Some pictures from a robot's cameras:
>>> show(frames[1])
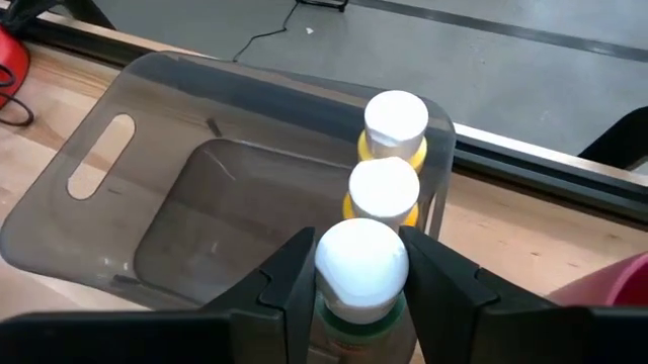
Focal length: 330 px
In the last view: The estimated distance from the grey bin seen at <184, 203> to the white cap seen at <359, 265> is 20 cm.
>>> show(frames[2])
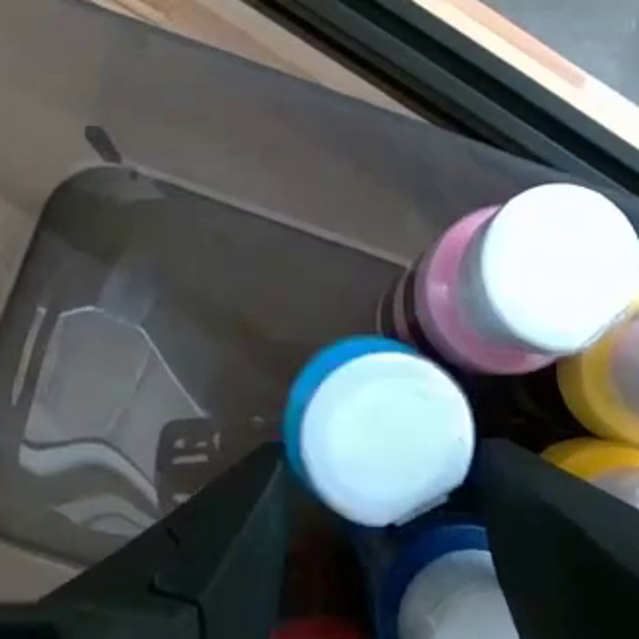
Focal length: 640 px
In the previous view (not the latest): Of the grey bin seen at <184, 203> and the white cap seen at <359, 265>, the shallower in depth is the white cap.
